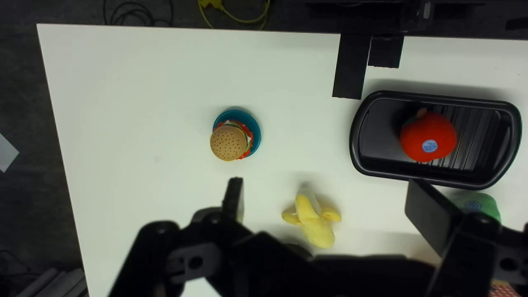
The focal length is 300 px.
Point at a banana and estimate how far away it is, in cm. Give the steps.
Position in the image: (317, 228)
Endpoints: (294, 204), (334, 235)
Span in the image = sqrt((334 - 294)^2 + (235 - 204)^2) = 51 px
Physical span: about 10.2 cm
Distance = focal length * physical span / span in the image = 300 * 10.2 / 51 = 60.0 cm
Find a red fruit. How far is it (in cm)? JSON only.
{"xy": [429, 140], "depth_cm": 45.8}
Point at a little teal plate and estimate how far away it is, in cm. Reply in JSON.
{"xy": [254, 128], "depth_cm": 59.1}
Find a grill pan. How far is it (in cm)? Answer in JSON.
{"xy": [382, 133], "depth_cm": 54.4}
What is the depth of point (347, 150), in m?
0.571
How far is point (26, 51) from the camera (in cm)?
163.6
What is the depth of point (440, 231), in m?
0.129
